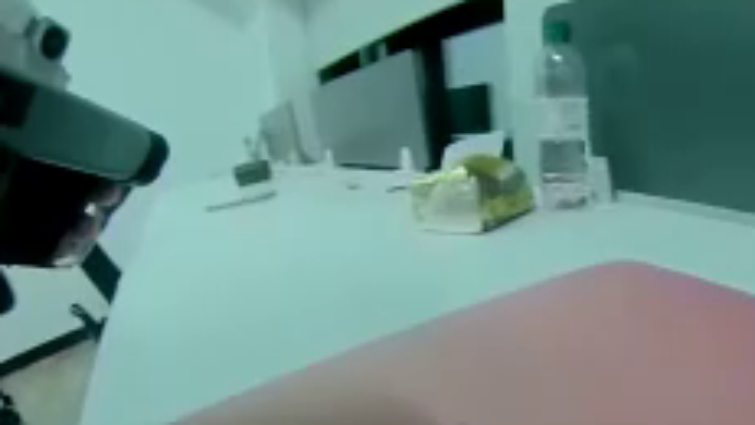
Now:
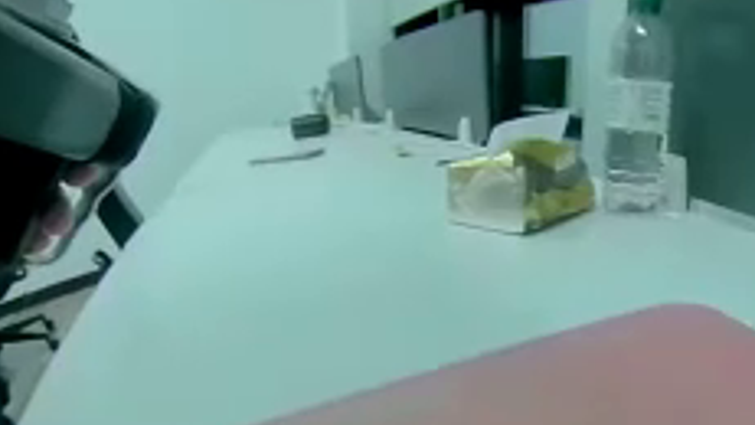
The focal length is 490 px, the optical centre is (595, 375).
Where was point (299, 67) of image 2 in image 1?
[229, 118]
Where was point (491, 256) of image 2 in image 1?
[456, 251]
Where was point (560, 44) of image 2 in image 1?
[480, 72]
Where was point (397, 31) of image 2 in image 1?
[321, 75]
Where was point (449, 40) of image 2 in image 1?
[379, 79]
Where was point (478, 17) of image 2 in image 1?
[407, 55]
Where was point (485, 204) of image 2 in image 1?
[446, 212]
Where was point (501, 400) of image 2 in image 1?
[491, 332]
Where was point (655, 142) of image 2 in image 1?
[579, 147]
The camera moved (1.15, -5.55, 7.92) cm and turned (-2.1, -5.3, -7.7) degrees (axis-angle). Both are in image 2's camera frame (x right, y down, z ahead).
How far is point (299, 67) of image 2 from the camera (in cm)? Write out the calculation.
Match in image 1: (229, 118)
Lens distortion: too large to triangulate
Estimated depth ≈ 223.4 cm
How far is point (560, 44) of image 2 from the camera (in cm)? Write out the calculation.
Match in image 1: (480, 72)
Lens distortion: too large to triangulate
Estimated depth ≈ 155.1 cm
